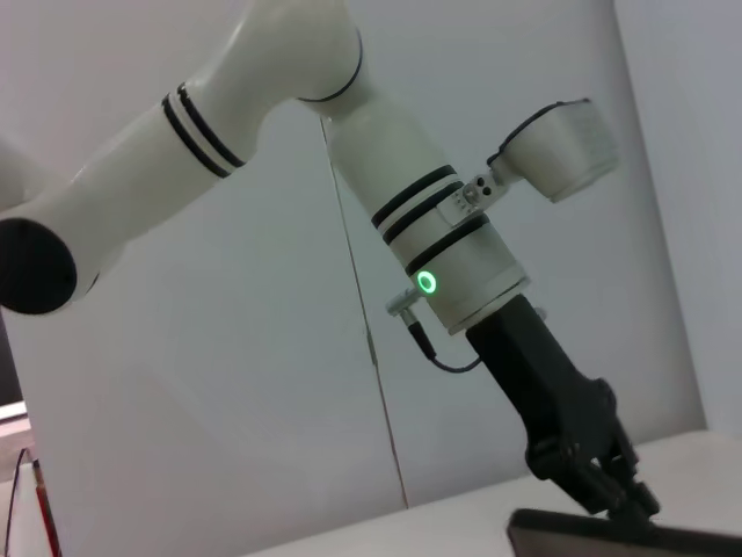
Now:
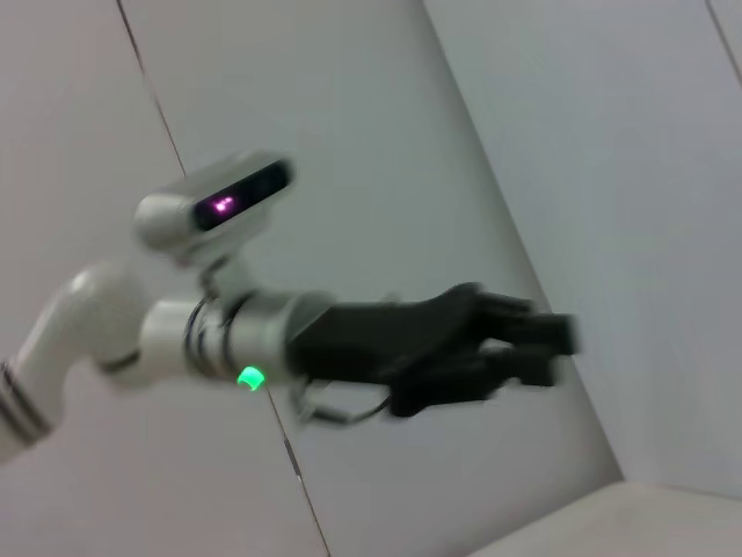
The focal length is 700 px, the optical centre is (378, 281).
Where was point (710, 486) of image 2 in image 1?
out of view
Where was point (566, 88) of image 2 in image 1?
out of view
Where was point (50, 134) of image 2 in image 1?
out of view
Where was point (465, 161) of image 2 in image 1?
[595, 61]
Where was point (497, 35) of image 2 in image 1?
out of view
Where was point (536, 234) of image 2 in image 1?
[660, 152]
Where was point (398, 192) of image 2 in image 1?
[517, 86]
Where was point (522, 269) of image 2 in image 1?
[636, 188]
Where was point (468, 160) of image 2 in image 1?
[599, 61]
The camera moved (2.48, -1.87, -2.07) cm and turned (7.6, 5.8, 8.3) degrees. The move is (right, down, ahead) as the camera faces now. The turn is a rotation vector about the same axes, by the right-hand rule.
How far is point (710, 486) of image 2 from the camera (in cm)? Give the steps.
In image 1: out of view, so can't triangulate
Estimated depth ≈ 73.6 cm
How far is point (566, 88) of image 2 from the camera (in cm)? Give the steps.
In image 1: out of view, so can't triangulate
Estimated depth ≈ 73.0 cm
